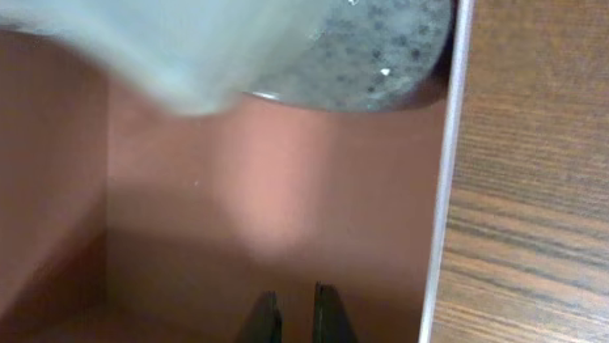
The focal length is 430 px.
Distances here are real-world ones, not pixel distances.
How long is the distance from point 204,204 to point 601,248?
17.7 centimetres

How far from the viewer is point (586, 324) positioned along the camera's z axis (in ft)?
0.56

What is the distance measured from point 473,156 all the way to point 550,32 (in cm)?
5.4

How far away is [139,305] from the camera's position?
252mm

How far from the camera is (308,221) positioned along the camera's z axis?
0.681ft

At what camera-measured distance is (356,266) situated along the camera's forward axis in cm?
20.2

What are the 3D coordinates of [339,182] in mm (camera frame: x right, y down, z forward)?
(16, 5, 200)

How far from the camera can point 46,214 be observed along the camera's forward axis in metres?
0.21

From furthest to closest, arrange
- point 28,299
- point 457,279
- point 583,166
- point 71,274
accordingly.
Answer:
point 71,274
point 28,299
point 457,279
point 583,166

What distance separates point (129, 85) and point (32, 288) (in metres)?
0.12

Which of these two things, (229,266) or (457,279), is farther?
(229,266)

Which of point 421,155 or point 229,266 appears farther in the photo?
point 229,266

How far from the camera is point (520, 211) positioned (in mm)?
175

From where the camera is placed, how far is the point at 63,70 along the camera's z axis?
210 mm

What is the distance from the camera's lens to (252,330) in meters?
0.07

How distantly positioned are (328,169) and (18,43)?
154mm

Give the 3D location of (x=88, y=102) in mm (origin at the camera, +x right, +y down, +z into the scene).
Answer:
(-120, -38, 228)

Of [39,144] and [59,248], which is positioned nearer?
[39,144]

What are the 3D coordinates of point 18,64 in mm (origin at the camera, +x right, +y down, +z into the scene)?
(-132, -49, 187)

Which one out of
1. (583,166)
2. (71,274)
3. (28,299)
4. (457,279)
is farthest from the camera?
(71,274)

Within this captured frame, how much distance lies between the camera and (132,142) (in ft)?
0.79

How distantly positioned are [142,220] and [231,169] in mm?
69

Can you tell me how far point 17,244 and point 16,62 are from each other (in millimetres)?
88
